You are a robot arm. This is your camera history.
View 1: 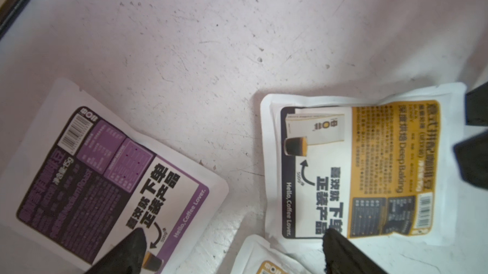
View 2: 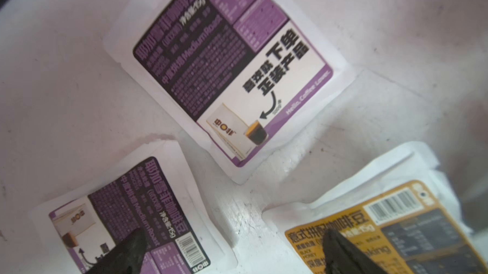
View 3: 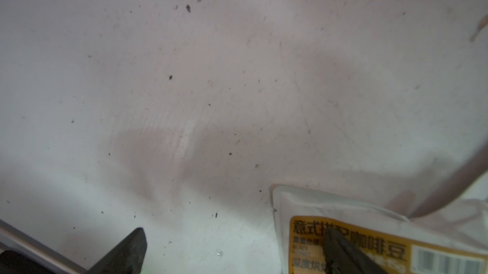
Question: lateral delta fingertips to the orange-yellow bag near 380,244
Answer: I'd say 7.3 centimetres to the right.

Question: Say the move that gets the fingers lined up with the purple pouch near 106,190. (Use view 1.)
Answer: Just 7.8 centimetres to the left and 0.9 centimetres up.

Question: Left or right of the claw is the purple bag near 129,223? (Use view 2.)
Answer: That's left.

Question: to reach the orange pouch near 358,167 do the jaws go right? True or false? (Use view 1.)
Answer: true

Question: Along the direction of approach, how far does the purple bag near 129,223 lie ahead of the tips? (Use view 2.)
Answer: Approx. 2.3 centimetres.

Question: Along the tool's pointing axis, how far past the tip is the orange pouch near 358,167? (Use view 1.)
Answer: Around 2.7 centimetres to go.

